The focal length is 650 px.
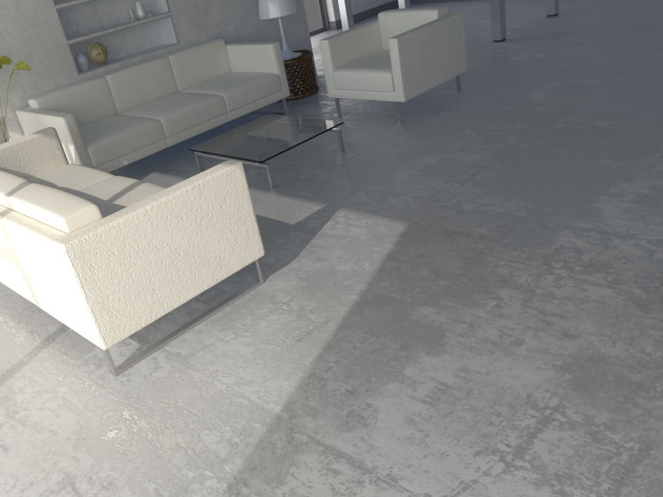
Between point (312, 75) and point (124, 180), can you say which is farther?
point (312, 75)

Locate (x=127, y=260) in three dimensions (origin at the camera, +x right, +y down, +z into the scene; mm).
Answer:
(-743, 44, 2346)

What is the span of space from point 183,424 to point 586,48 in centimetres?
489

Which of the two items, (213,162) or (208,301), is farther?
(213,162)

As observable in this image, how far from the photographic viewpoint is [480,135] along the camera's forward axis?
413cm

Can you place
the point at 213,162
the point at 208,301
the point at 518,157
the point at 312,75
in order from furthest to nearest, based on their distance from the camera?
the point at 312,75 → the point at 213,162 → the point at 518,157 → the point at 208,301

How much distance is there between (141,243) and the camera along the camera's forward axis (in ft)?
7.78

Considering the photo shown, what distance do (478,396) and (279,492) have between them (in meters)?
0.68

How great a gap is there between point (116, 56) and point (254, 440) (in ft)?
13.8

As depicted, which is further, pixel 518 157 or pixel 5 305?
pixel 518 157

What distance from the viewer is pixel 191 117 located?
469cm

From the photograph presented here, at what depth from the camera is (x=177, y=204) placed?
2.45 meters

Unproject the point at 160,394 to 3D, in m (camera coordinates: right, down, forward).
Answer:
(-0.61, 0.52, 2.33)

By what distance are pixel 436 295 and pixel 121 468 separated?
51.8 inches

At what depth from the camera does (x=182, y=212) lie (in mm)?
2472

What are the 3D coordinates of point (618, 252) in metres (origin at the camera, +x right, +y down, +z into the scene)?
(1.15, 0.02, 2.64)

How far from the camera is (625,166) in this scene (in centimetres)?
334

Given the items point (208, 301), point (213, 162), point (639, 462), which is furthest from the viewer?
point (213, 162)

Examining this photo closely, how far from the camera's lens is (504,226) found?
9.86ft

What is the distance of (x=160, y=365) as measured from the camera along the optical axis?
249 centimetres

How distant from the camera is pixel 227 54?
553cm

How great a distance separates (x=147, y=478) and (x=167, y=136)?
121 inches

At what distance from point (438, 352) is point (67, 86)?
12.1 feet
